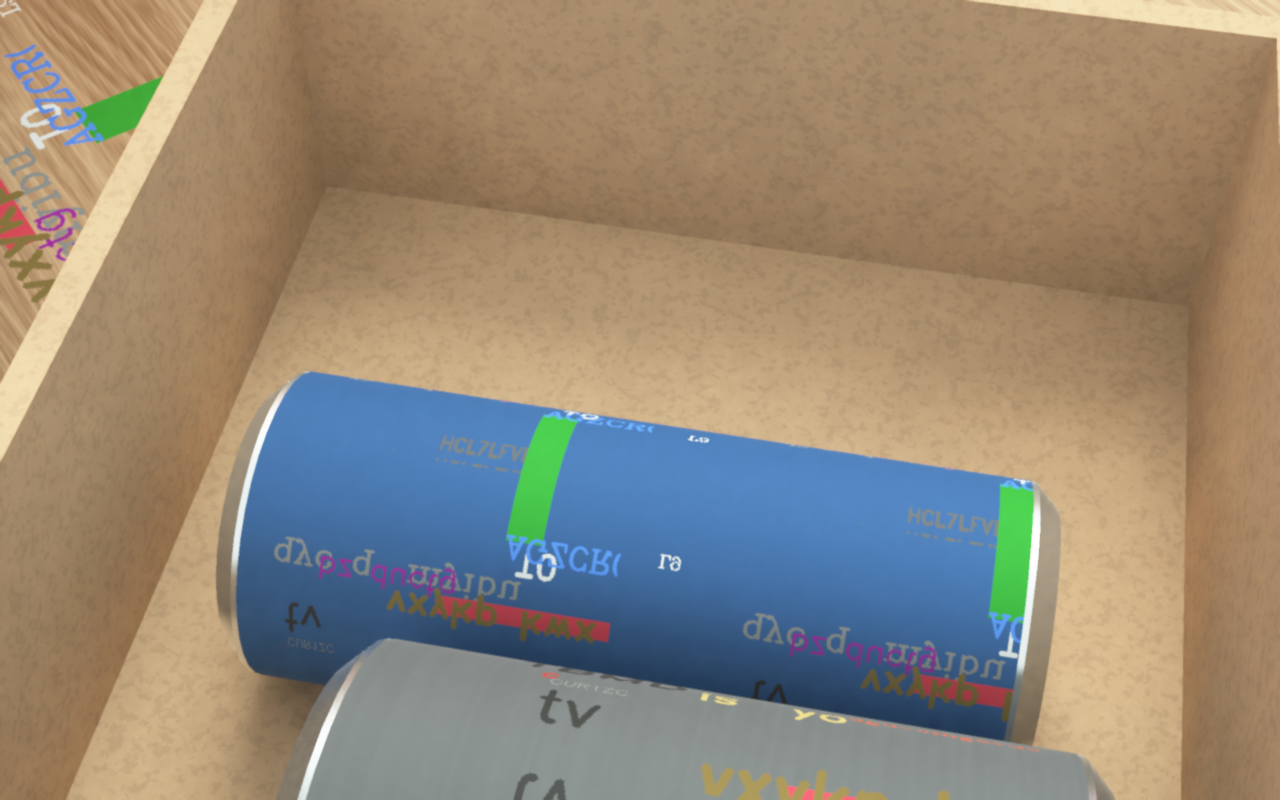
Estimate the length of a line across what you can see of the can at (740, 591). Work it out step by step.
Real size ≈ 13.3 cm
Opposite edges: (222, 513), (1051, 639)
Size in pixels = sqrt((1051 - 222)^2 + (639 - 513)^2) = 839 px
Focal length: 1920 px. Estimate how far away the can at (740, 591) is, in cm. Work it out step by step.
Distance = focal length * real size / size in pixels = 1920 * 13.3 / 839 = 30.4 cm
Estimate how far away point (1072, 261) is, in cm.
39.9
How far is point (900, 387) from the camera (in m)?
0.39
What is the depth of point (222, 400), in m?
0.38
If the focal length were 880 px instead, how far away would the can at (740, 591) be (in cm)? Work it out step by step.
Distance = focal length * real size / size in pixels = 880 * 13.3 / 839 = 13.9 cm
